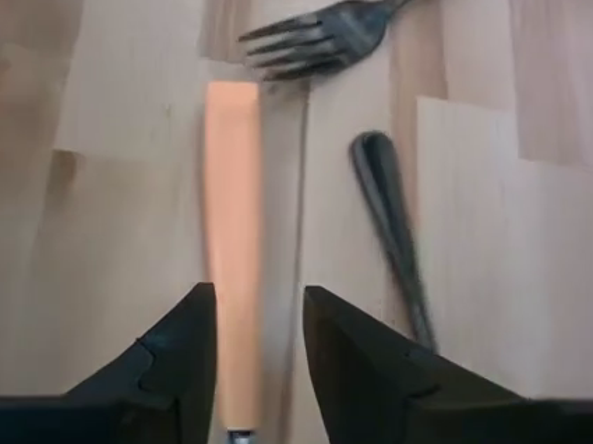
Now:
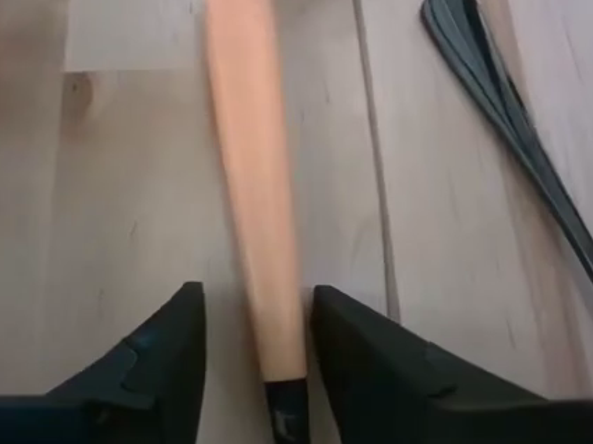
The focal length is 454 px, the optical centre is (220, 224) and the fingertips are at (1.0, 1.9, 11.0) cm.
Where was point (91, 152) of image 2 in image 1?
[71, 219]
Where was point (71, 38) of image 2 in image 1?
[64, 121]
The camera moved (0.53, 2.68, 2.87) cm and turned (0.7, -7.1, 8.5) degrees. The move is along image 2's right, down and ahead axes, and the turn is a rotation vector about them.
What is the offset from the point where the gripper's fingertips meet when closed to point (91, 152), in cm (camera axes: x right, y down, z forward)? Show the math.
Same point in image 1: (71, 219)
Lens distortion: small
With the camera's turn undone = (71, 219) rotated by (-0.7, 7.1, -8.5) degrees = (132, 242)
Shift in y = 242 - 152 = 90 px
Pixels from centre = 242 - 224 = 18 px
Depth = (focal length × move down - pixels from centre × move ahead) / shift = (454 × 2.68 - 18 × 2.87) / 90 = (1216.72 - 51.66) / 90 = 1165.06 / 90 = 12.9 cm
Right of the camera = (x - centre x) × depth / focal length = (91 - 220) × 12.9 / 454 = -3.7 cm
Down from the camera = (y - centre y) × depth / focal length = (152 - 224) × 12.9 / 454 = -2.0 cm
Offset = (right, down, depth) - fingertips = (-3.7, -2.0, 12.9) - (1.0, 1.9, 11.0) = (-4.7, -3.9, 1.9) cm
Is that point where the fingertips would close? no
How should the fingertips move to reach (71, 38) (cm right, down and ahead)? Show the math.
Same point in image 1: (64, 121)
Lens distortion: small
With the camera's turn undone = (64, 121) rotated by (-0.7, 7.1, -8.5) degrees = (112, 150)
Shift in y = 150 - 38 = 112 px
Pixels from centre = 150 - 224 = -74 px
Depth = (focal length × move down - pixels from centre × move ahead) / shift = (454 × 2.68 - (-74) × 2.87) / 112 = (1216.72 - (-212.38)) / 112 = 1429.1 / 112 = 12.8 cm
Right of the camera = (x - centre x) × depth / focal length = (71 - 220) × 12.8 / 454 = -4.2 cm
Down from the camera = (y - centre y) × depth / focal length = (38 - 224) × 12.8 / 454 = -5.2 cm
Offset = (right, down, depth) - fingertips = (-4.2, -5.2, 12.8) - (1.0, 1.9, 11.0) = (-5.2, -7.1, 1.8) cm
Is that point where the fingertips would close? no
